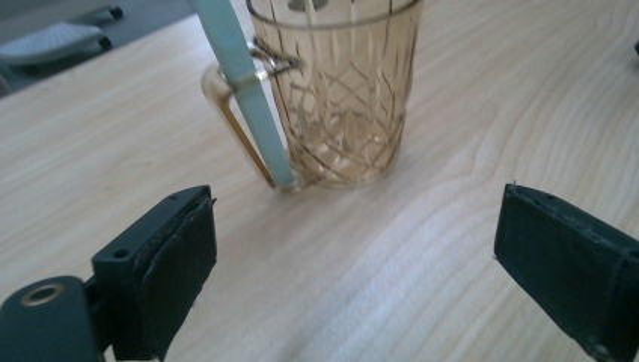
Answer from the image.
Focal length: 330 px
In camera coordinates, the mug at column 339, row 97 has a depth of 5.9 inches.
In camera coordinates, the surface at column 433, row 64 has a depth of 10.5 inches.
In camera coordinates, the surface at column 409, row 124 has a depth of 8.9 inches.
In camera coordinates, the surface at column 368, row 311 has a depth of 6.0 inches.
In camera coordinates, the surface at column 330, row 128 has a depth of 6.4 inches.
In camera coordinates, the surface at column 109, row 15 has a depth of 69.5 inches.
